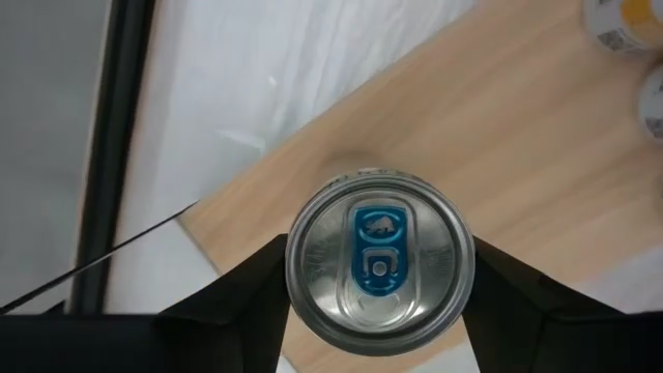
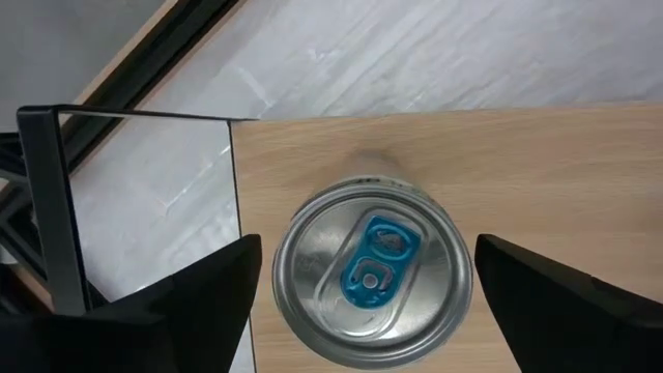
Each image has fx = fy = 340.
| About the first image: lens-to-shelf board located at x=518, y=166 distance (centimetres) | 20.8 |
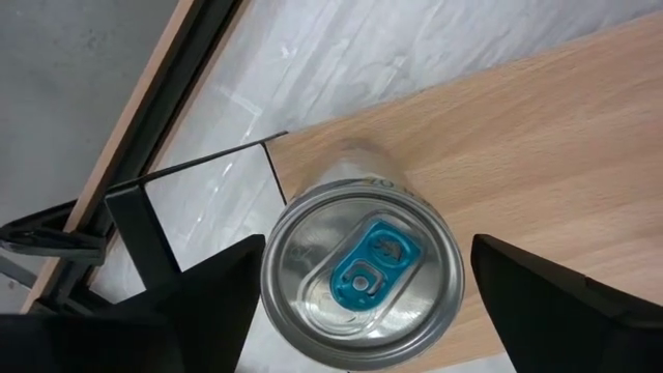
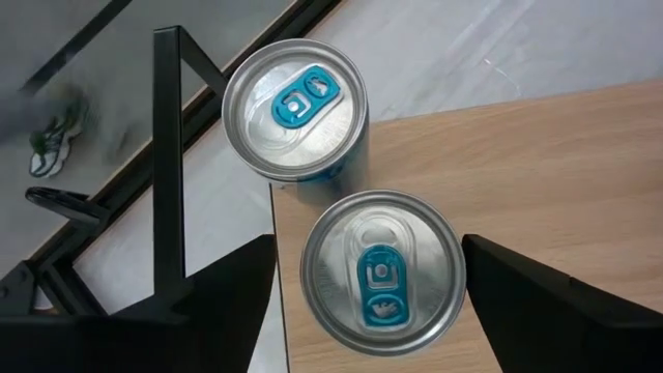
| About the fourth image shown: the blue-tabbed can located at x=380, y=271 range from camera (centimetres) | 10.0 |
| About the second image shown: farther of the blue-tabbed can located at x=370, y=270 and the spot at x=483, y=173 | spot at x=483, y=173 |
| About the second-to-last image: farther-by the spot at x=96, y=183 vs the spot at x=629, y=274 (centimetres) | 4.0 |
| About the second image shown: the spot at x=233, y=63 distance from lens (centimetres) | 25.0 |
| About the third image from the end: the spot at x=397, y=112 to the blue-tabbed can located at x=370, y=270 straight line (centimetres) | 18.1 |
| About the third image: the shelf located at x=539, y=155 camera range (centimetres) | 19.3 |
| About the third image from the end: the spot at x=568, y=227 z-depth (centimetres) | 20.5 |
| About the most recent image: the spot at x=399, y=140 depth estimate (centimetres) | 24.5 |
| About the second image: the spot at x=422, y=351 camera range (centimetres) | 9.1 |
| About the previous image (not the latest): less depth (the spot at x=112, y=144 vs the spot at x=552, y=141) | spot at x=552, y=141 |
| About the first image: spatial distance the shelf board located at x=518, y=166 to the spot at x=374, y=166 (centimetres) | 8.9 |
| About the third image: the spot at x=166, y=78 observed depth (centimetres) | 22.9 |
